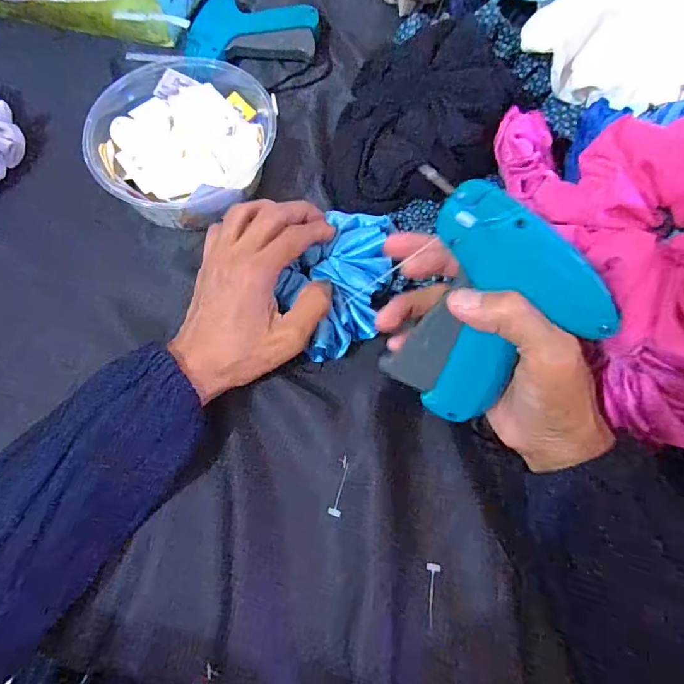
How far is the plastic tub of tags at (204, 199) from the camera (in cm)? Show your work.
Endpoints: (81, 142), (274, 142)
Physical span ≈ 15.6 cm
Span in pixels = 274 - 81 = 193 px
Focal length ≈ 490 px
Distance from the camera = focal length × physical span / span in pixels = 490 × 15.6 / 193 = 39.6 cm
